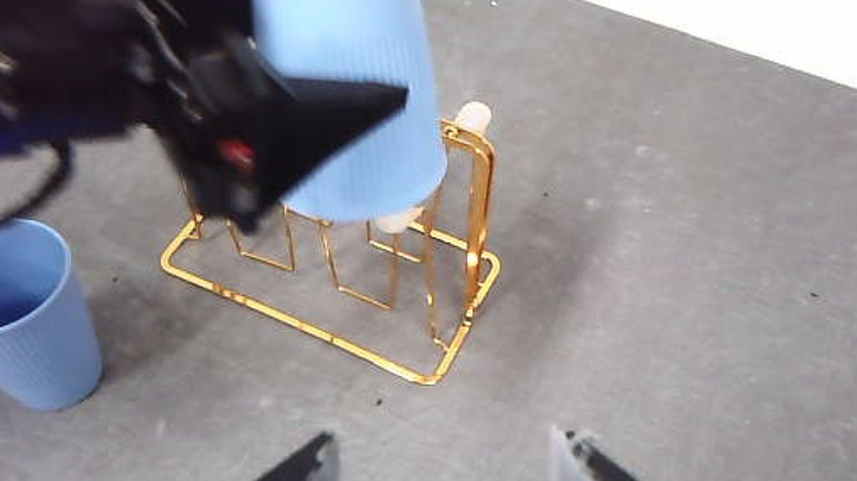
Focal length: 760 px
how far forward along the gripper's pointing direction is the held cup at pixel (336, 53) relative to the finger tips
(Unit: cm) The held cup at pixel (336, 53) is 19.4 cm ahead.
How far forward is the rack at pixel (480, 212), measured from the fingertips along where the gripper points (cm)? Roughly 32.5 cm ahead of the tips.
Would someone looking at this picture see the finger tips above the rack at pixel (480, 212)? No.
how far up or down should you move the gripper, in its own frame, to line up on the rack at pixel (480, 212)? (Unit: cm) The up/down move of the end effector in its own frame that lines it up with the rack at pixel (480, 212) is 4.0 cm down.
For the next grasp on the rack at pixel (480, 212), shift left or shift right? Right.
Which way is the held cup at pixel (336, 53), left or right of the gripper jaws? I'd say left.
